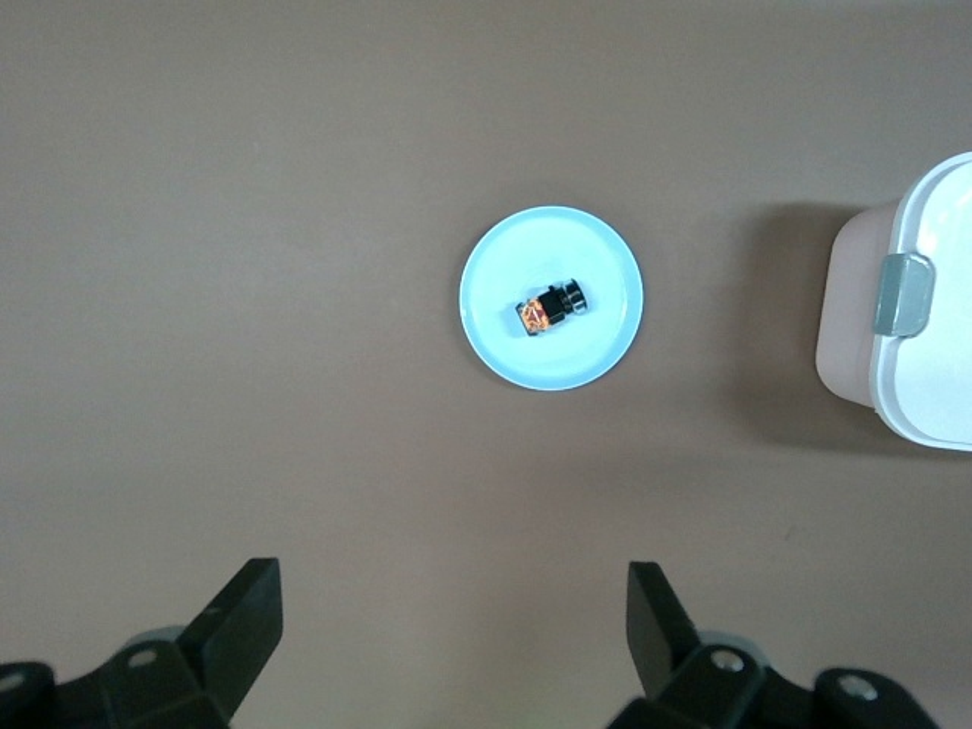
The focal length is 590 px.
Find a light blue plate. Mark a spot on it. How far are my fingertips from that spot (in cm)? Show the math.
Where the fingertips would meet: pixel (454, 593), depth ≈ 16.4 cm
Light blue plate: pixel (544, 246), depth ≈ 60.6 cm
Forward = object depth - fingertip depth = 60.6 - 16.4 = 44.2 cm
Right of the fingertips ≈ 6.5 cm
Down from the fingertips ≈ -19.0 cm
Straight-line distance = √(forward² + right² + down²) = √(44.2² + 6.5² + (-19.0)²) = 48.5 cm
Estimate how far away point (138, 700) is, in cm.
9.2
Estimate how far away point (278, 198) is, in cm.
60.1
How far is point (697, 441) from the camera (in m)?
0.63
